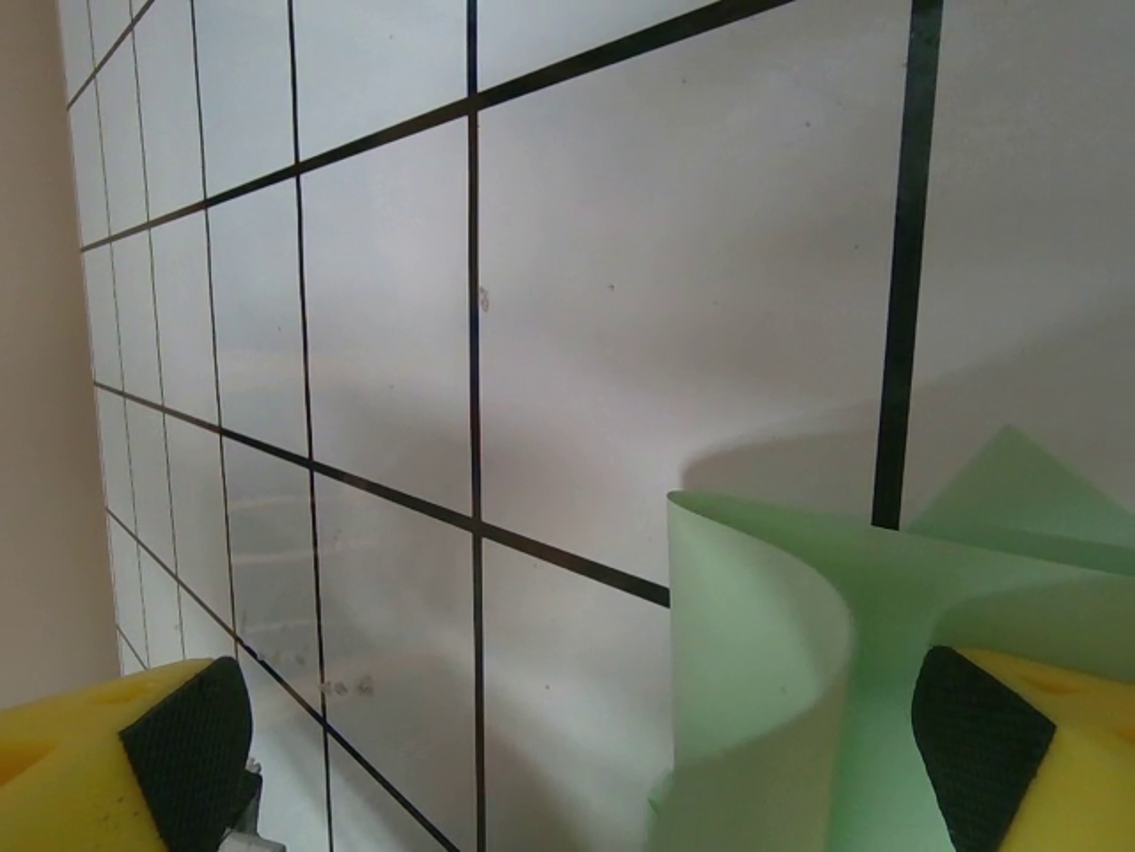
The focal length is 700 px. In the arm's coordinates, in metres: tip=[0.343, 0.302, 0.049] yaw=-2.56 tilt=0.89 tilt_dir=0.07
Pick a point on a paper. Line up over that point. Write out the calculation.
Paper: pixel (809, 613)
Where the gripper would land: (748, 621)
Error right in the picture ≈ 0.011 m
Error up in the picture ≈ 0.004 m
Picture right, in the arm's axes = (cos(yaw), sin(yaw)) = (cos(-2.56), sin(-2.56)) = (-0.836, -0.549)
Picture up, in the arm's axes = (-sin(yaw), cos(yaw)) = (0.549, -0.836)
Move = error right * picture right + error up * picture up = 0.011 * (-0.836, -0.549) + 0.004 * (0.549, -0.836) = (-0.007, -0.009) m
Goal = tip + move = (0.343, 0.302) + (-0.007, -0.009) = (0.336, 0.293) m
Length of the move = sqrt((-0.007)^2 + (-0.009)^2) = 0.011 m
Lined up to begin with (within 0.02 m)? 0.011 < 0.02, so yes
